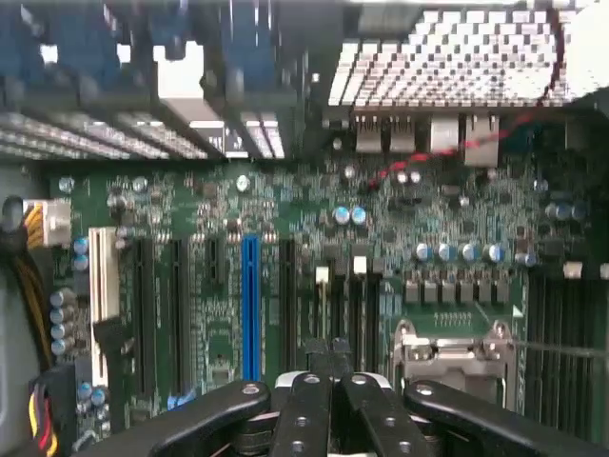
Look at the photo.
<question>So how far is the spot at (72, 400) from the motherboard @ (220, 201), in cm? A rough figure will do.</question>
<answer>14</answer>
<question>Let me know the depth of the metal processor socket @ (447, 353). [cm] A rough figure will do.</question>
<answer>21</answer>
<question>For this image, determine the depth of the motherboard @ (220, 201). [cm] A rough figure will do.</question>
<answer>21</answer>
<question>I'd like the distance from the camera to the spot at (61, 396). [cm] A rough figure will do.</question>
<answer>20</answer>
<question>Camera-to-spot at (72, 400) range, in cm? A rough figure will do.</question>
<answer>21</answer>
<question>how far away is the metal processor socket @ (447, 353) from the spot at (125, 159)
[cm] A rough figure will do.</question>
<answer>21</answer>
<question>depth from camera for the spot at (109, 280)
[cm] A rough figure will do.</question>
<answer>20</answer>
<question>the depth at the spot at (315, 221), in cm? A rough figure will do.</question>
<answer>21</answer>
